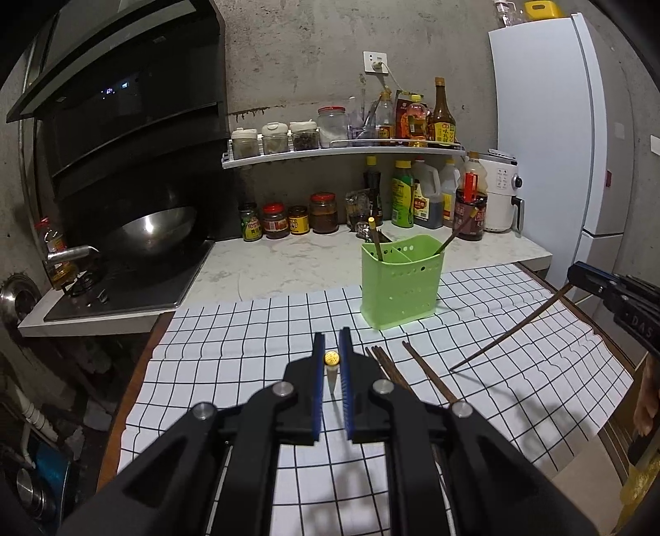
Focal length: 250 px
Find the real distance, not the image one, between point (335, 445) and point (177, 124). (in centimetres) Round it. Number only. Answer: 94
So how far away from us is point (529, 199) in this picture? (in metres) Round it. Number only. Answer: 0.72
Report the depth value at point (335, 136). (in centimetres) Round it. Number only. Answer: 69
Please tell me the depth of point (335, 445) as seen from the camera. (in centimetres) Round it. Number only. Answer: 26
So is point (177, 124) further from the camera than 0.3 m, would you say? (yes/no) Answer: Yes
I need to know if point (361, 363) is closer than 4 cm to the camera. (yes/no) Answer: No
